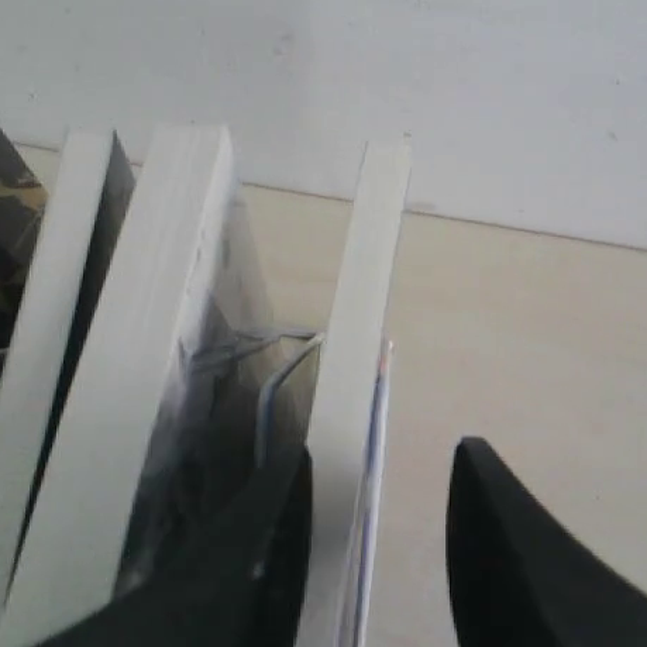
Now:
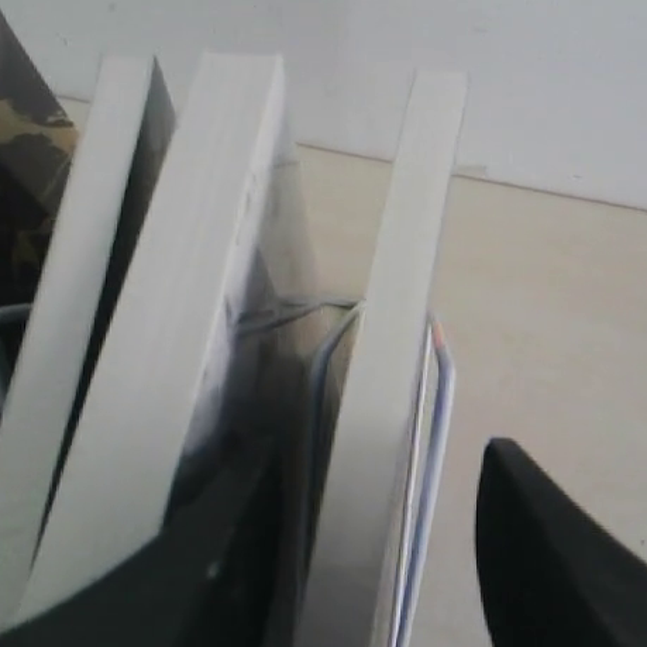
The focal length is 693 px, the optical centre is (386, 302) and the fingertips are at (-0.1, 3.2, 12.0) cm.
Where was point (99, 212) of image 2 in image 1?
[66, 267]
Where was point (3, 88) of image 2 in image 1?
out of view
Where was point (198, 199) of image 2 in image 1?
[152, 256]
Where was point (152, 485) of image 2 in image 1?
[116, 509]
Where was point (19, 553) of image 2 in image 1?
out of view
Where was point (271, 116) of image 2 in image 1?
[215, 180]
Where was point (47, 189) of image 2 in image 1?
[17, 242]
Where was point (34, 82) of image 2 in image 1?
[5, 150]
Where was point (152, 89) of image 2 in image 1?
[112, 159]
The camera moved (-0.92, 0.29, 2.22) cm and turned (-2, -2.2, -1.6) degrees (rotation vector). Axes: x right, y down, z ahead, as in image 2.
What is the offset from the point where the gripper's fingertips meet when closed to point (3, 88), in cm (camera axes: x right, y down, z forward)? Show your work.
Match in image 1: out of view, so can't triangulate
Depth by eye ≈ 16.5 cm
Right of the camera = (x - centre x) × depth / focal length = (3 - 386) × 16.5 / 693 = -9.1 cm
Down from the camera = (y - centre y) × depth / focal length = (88 - 302) × 16.5 / 693 = -5.1 cm
From the fingertips = (right, down, depth) - fingertips = (-9.1, -5.1, 16.5) - (-0.1, 3.2, 12.0) = (-9.0, -8.3, 4.5) cm
Is that point where the fingertips would close? no
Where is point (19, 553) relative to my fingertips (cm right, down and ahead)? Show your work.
Match in image 1: out of view, so can't triangulate
Depth by eye ≈ 10.6 cm
Right of the camera = (x - centre x) × depth / focal length = (19 - 386) × 10.6 / 693 = -5.6 cm
Down from the camera = (y - centre y) × depth / focal length = (553 - 302) × 10.6 / 693 = 3.8 cm
From the fingertips = (right, down, depth) - fingertips = (-5.6, 3.8, 10.6) - (-0.1, 3.2, 12.0) = (-5.5, 0.6, -1.4) cm
Is that point where the fingertips would close? no
